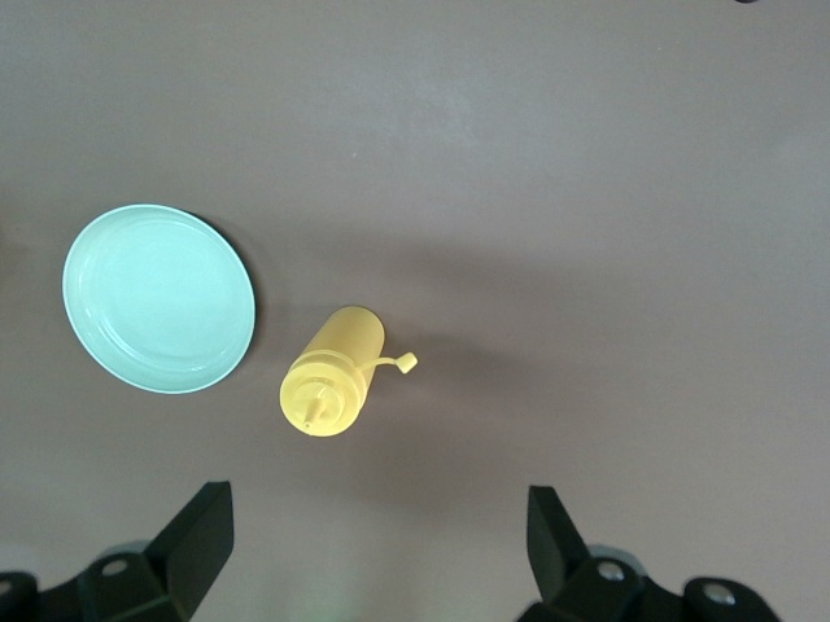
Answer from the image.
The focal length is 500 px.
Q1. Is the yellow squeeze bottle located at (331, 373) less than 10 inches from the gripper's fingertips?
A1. yes

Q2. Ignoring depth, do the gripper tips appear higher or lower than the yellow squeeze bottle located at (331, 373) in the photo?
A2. lower

